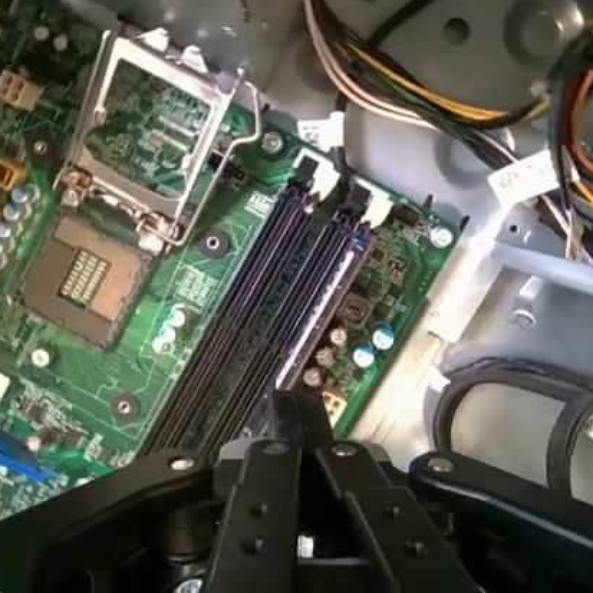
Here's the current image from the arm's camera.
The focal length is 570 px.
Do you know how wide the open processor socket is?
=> Looks like 0.040 m.
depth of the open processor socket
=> I'd estimate 0.219 m.
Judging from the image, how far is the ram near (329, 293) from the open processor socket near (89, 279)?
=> That's roughly 0.092 m.
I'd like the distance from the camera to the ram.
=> I'd say 0.196 m.
